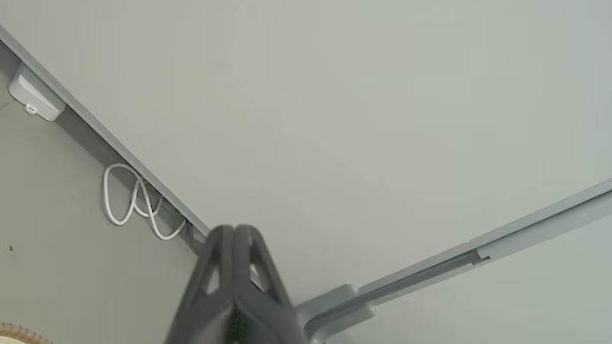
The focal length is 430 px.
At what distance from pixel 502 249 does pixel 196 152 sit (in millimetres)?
628

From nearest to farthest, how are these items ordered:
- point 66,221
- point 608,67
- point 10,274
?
point 10,274 → point 66,221 → point 608,67

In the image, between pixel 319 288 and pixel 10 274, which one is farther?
pixel 319 288

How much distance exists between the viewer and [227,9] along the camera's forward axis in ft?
2.101

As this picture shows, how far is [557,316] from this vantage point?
3.182 feet

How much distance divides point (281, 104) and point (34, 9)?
1.379 ft

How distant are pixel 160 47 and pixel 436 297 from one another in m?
0.760

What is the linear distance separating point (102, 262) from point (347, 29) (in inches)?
21.23

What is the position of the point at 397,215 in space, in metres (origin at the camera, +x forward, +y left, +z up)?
(0.838, -0.173, -0.086)

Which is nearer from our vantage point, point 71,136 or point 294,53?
point 294,53

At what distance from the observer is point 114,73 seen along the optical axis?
0.683 metres

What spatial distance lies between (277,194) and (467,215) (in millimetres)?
360

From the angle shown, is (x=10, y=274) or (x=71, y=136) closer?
(x=10, y=274)

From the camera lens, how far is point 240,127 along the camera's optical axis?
737mm

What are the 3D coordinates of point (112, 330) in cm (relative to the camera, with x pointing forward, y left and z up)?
(60.2, 29.8, -24.6)

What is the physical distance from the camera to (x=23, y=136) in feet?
2.140

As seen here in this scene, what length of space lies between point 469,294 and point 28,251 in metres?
0.862

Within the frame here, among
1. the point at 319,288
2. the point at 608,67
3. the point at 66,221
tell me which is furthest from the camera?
the point at 319,288

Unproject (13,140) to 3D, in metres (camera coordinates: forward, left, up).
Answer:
(0.630, 0.473, 0.054)

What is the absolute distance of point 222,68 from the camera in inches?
26.94

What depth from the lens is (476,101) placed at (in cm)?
72.5

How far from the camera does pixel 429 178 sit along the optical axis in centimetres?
79.8

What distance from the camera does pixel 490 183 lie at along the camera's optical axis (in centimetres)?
80.3
